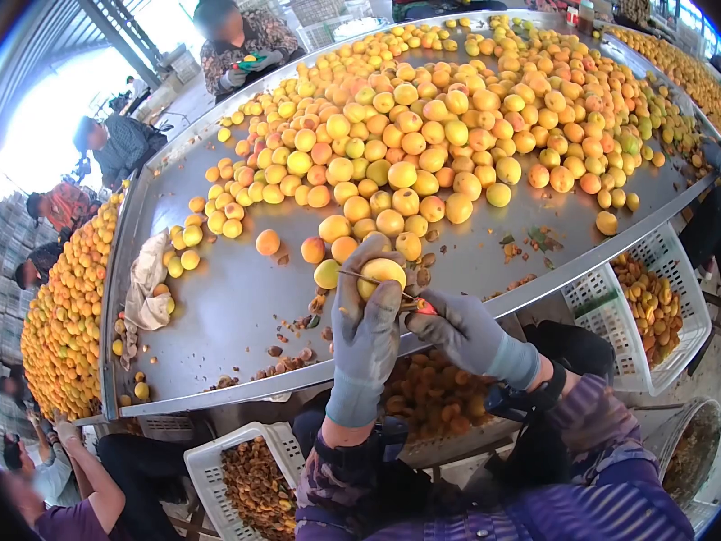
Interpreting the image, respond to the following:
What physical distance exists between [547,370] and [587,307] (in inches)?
21.31

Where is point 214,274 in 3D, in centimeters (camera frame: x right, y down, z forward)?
(-32.5, 0.7, 55.4)

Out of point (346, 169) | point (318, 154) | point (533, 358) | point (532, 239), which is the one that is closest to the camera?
point (533, 358)

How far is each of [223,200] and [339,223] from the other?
0.332 meters

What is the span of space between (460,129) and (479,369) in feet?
1.282

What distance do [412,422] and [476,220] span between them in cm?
47.4

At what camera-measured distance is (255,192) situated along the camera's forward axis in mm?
548

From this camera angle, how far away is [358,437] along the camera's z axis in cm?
24.7

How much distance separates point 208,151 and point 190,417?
1017mm

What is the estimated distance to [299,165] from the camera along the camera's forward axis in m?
0.518

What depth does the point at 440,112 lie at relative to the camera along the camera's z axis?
410 mm

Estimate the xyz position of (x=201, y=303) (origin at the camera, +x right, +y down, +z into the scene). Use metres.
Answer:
(-0.352, 0.071, 0.536)

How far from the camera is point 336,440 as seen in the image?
24.3cm

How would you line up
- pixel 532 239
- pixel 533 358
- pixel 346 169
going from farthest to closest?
pixel 346 169, pixel 532 239, pixel 533 358

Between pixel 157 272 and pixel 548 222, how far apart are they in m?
0.856

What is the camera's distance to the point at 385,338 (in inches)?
8.82

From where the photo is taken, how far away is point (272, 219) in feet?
1.900

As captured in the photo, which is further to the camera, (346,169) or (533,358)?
(346,169)

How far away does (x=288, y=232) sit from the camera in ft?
1.780

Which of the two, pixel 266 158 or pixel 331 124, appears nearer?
pixel 331 124

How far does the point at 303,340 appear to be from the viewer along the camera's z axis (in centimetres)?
42.9

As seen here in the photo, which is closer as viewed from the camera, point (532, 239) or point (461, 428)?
point (532, 239)

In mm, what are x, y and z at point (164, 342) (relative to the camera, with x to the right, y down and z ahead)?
(-477, 172, 533)
